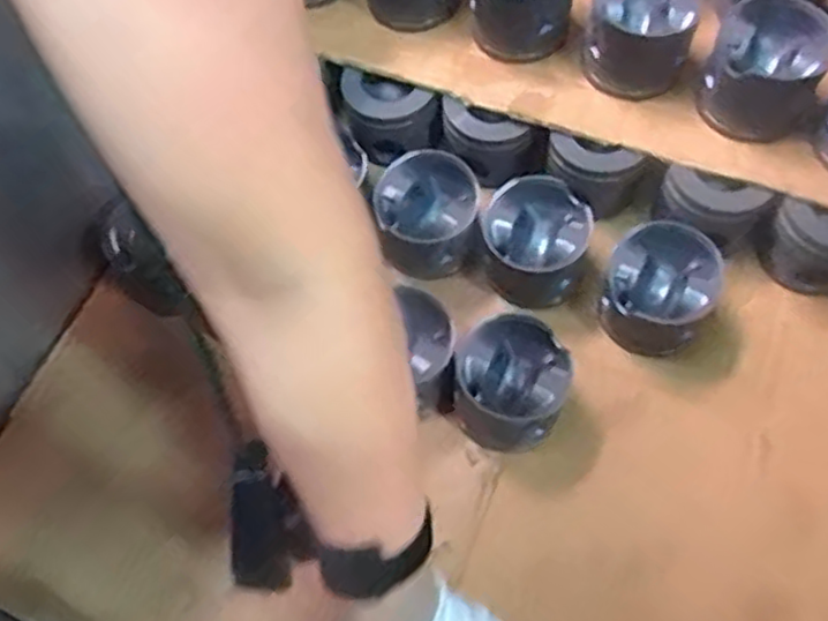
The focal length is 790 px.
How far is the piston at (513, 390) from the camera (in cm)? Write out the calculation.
Opposite edges: (513, 313), (513, 452)
True size ≈ 11.1 cm
Apparent size = 452 - 313 = 139 px
Distance = focal length × true size / apparent size = 790 × 11.1 / 139 = 63.1 cm
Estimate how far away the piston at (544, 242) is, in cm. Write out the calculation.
Opposite edges: (536, 175), (536, 309)
True size ≈ 11.7 cm
Apparent size = 309 - 175 = 134 px
Distance = focal length × true size / apparent size = 790 × 11.7 / 134 = 69.0 cm
